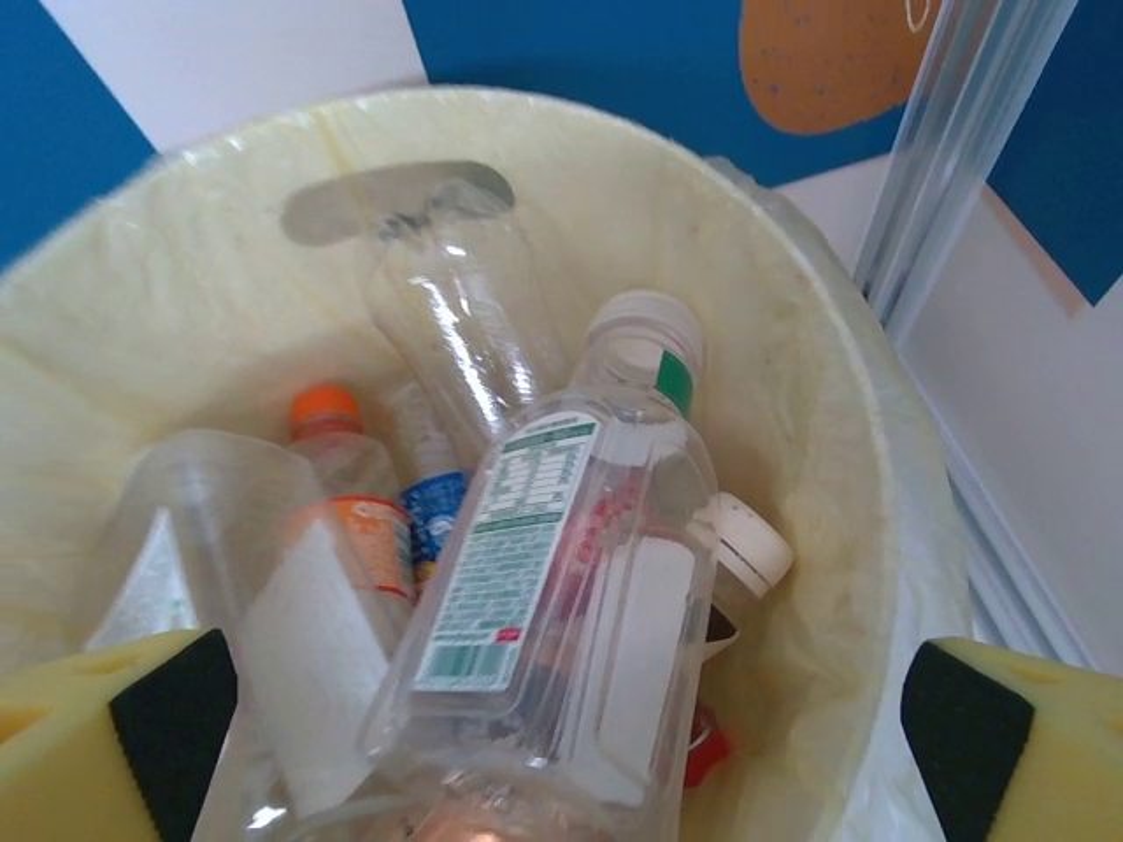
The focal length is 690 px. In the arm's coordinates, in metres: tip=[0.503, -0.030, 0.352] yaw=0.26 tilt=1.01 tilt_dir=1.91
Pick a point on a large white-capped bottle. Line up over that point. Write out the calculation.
Large white-capped bottle: pixel (562, 579)
Going straight down, the gripper lands at: (597, 717)
Error right in the picture ≈ -0.006 m
Error up in the picture ≈ 0.027 m
Picture right, in the arm's axes = (cos(yaw), sin(yaw)) = (cos(0.26), sin(0.26)) = (0.966, 0.257)
Picture up, in the arm's axes = (-sin(yaw), cos(yaw)) = (-0.257, 0.966)
Move = error right * picture right + error up * picture up = -0.006 * (0.966, 0.257) + 0.027 * (-0.257, 0.966) = (-0.013, 0.025) m
Target = tip + move = (0.503, -0.030) + (-0.013, 0.025) = (0.490, -0.005) m
Distance to move = sqrt((-0.013)^2 + 0.025^2) = 0.028 m
Lined up to begin with (within 0.02 m)? 0.028 >= 0.02, so no
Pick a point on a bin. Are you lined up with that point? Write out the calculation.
Bin: pixel (176, 316)
Going straight down, the gripper lands at: (597, 717)
Error right in the picture ≈ -0.137 m
Error up in the picture ≈ 0.124 m
Picture right, in the arm's axes = (cos(yaw), sin(yaw)) = (cos(0.26), sin(0.26)) = (0.966, 0.257)
Picture up, in the arm's axes = (-sin(yaw), cos(yaw)) = (-0.257, 0.966)
Move = error right * picture right + error up * picture up = -0.137 * (0.966, 0.257) + 0.124 * (-0.257, 0.966) = (-0.164, 0.085) m
Target = tip + move = (0.503, -0.030) + (-0.164, 0.085) = (0.339, 0.055) m
Distance to move = sqrt((-0.164)^2 + 0.085^2) = 0.185 m
Lined up (within 0.02 m)? 0.185 >= 0.02, so no
